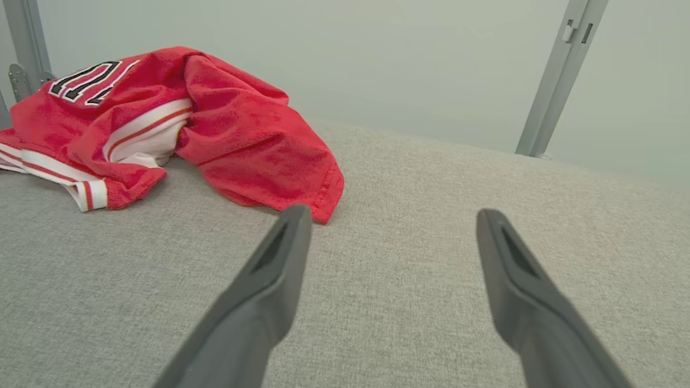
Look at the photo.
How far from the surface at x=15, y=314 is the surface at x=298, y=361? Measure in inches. 6.2 inches.
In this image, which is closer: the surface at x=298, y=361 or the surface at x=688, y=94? The surface at x=298, y=361.
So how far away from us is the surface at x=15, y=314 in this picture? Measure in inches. 9.1 inches.
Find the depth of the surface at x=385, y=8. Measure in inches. 27.4 inches.
